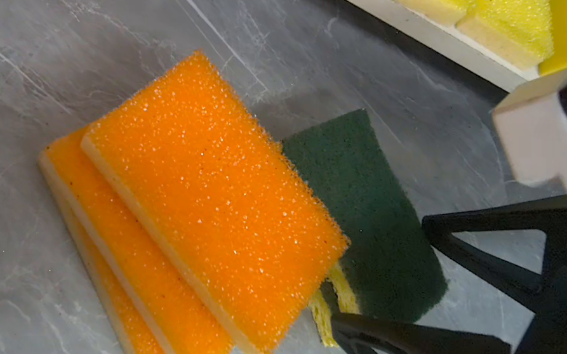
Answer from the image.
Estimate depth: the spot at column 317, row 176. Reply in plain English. The depth of the spot at column 317, row 176 is 234 mm.
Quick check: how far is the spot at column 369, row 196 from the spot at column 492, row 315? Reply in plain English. The vector from the spot at column 369, row 196 to the spot at column 492, row 315 has a length of 178 mm.
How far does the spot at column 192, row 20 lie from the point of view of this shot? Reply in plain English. The spot at column 192, row 20 sits 276 mm from the camera.
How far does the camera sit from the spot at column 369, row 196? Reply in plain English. The spot at column 369, row 196 lies at roughly 248 mm from the camera.
